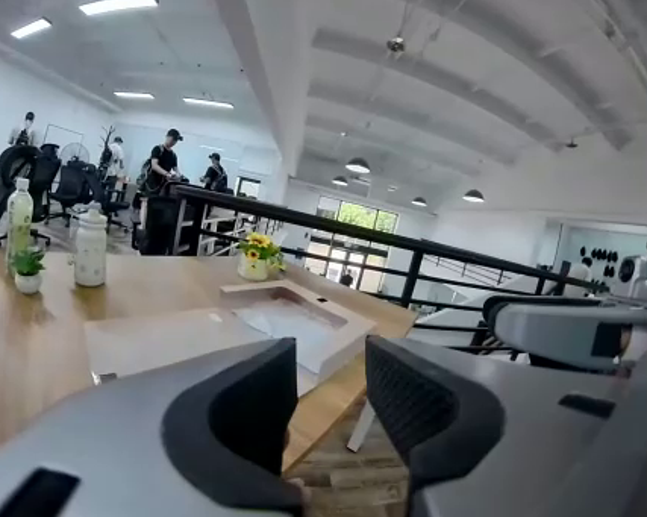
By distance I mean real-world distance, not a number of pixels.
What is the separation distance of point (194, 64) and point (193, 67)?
0.13 meters

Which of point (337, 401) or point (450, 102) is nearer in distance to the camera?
point (337, 401)

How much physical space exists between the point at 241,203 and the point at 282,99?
2139 mm

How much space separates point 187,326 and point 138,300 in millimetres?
148

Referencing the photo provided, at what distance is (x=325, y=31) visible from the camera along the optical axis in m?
2.43

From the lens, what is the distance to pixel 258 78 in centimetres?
169.8

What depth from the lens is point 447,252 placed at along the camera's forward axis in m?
1.43

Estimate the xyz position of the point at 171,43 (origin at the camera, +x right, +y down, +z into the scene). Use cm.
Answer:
(-278.5, -371.2, 258.4)

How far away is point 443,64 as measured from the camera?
2.53 m

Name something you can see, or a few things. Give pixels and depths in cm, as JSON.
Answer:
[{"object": "box", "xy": [285, 317], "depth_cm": 57.5}]

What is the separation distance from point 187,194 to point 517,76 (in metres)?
4.51

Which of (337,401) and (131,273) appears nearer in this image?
(337,401)

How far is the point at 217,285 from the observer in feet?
2.21

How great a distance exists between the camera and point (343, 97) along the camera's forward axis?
4.10 meters

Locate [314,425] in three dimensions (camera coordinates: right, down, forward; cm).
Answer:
(-1.4, 23.6, 29.2)

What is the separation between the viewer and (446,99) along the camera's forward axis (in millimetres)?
3361

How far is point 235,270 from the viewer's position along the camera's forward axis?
0.86 m

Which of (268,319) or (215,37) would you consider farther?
(215,37)
